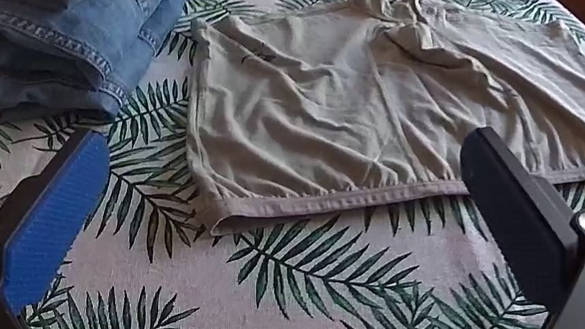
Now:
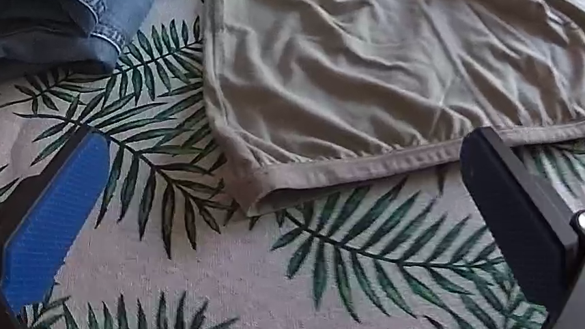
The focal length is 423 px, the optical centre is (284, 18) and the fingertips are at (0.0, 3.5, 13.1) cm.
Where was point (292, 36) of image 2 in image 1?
[261, 99]
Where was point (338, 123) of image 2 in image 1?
[288, 171]
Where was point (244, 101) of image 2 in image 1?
[216, 149]
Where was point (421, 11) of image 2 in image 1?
[373, 80]
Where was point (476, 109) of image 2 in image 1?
[405, 165]
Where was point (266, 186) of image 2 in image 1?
[224, 213]
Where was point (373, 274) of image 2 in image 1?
[302, 285]
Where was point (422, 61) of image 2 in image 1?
[366, 124]
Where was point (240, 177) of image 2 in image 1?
[207, 206]
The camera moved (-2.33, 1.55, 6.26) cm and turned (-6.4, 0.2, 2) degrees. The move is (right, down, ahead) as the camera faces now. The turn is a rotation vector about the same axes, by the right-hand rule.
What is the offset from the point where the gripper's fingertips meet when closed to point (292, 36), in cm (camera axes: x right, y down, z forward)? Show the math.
In image 1: (261, 99)
Lens distortion: small
With the camera's turn undone = (261, 99) rotated by (6.4, -0.2, -2) degrees = (262, 52)
Shift in x = 262 - 292 = -30 px
Pixels from centre = 262 - 284 = -22 px
Depth = (focal length * move right - pixels from centre * move ahead) / shift = (423 * (-2.33) - (-22) * 6.26) / (-30) = (-985.59 - (-137.72)) / (-30) = -847.87 / (-30) = 28.3 cm
Right of the camera = (x - centre x) * depth / focal length = (292 - 284) * 28.3 / 423 = 0.5 cm
Down from the camera = (y - centre y) * depth / focal length = (36 - 18) * 28.3 / 423 = 1.2 cm
Offset = (right, down, depth) - fingertips = (0.5, 1.2, 28.3) - (0.0, 3.5, 13.1) = (0.5, -2.3, 15.2) cm
Would the fingertips close on that exact spot? no
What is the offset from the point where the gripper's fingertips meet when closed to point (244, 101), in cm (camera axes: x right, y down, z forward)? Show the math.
In image 1: (216, 149)
Lens distortion: too large to triangulate
Depth ~ 22.5 cm
Right of the camera = (x - centre x) * depth / focal length = (244 - 284) * 22.5 / 423 = -2.1 cm
Down from the camera = (y - centre y) * depth / focal length = (101 - 18) * 22.5 / 423 = 4.4 cm
Offset = (right, down, depth) - fingertips = (-2.1, 4.4, 22.5) - (0.0, 3.5, 13.1) = (-2.1, 0.9, 9.4) cm
Would the fingertips close on that exact spot? no
